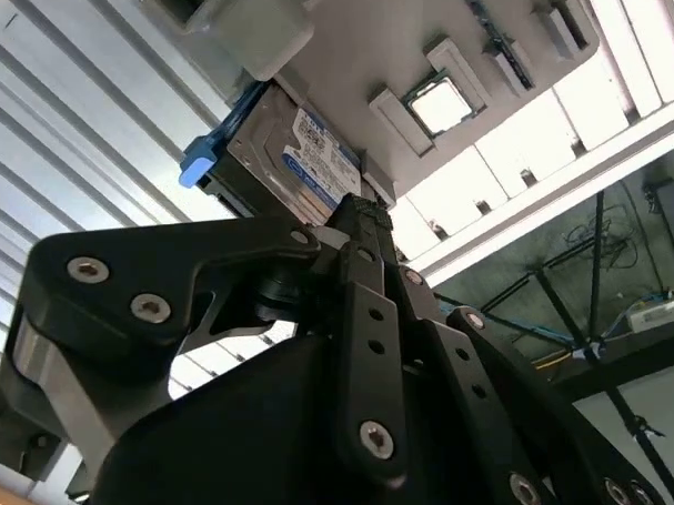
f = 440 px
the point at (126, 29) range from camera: 11.3 inches
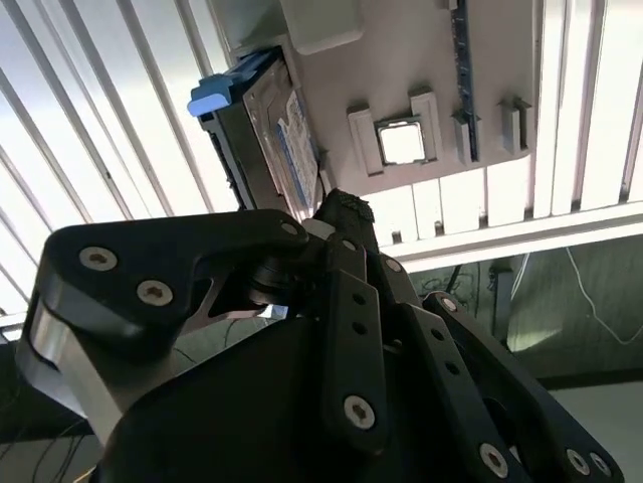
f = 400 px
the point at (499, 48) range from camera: 11.0 inches
